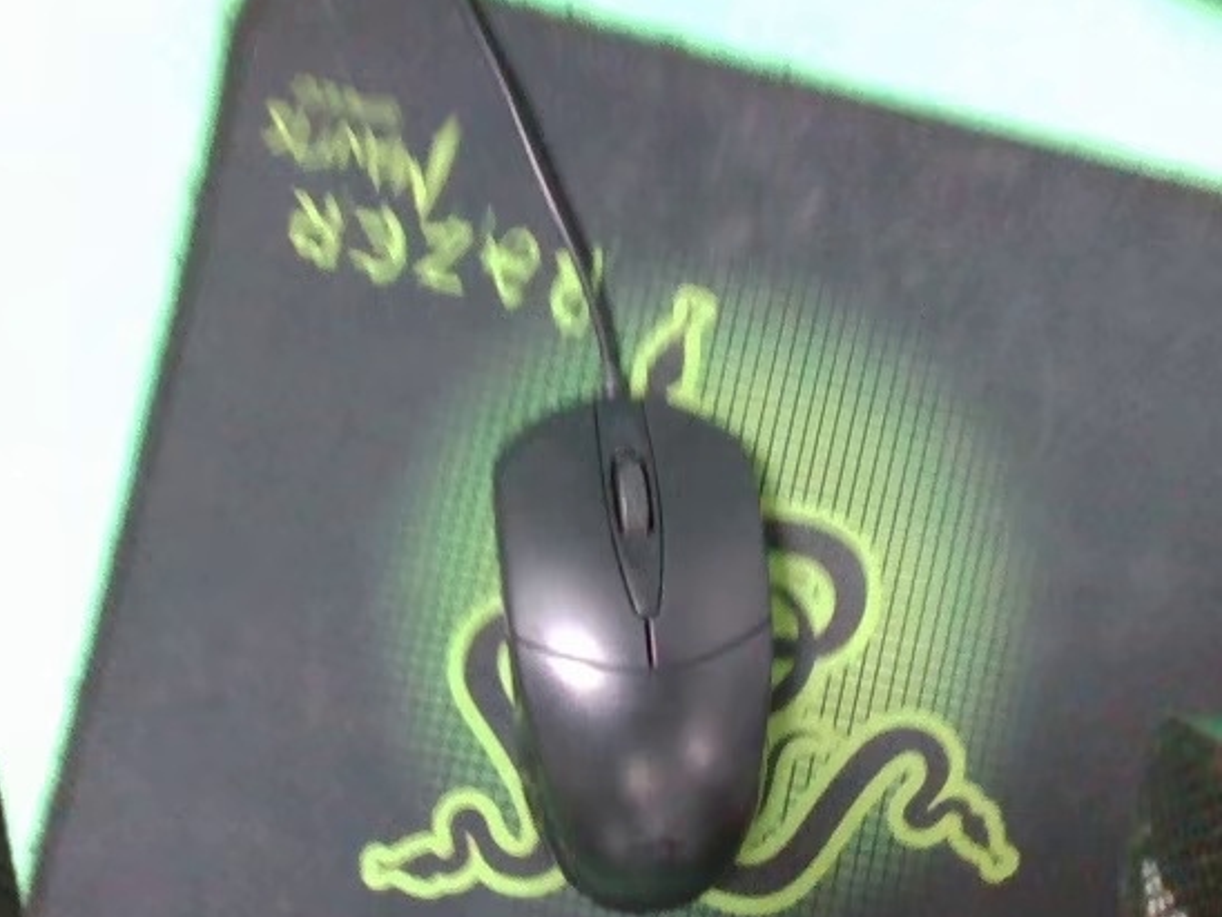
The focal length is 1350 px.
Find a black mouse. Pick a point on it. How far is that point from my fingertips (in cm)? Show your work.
Where the fingertips would meet: at (557, 834), depth ≈ 12.4 cm
Black mouse: at (625, 496), depth ≈ 28.8 cm
Forward = object depth - fingertip depth = 28.8 - 12.4 = 16.4 cm
Right of the fingertips ≈ 1.9 cm
Down from the fingertips ≈ -3.2 cm
Total distance = √(forward² + right² + down²) = √(16.4² + 1.9² + (-3.2)²) = 16.8 cm
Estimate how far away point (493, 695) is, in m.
0.313
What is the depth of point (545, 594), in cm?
28.5
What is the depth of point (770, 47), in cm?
32.0
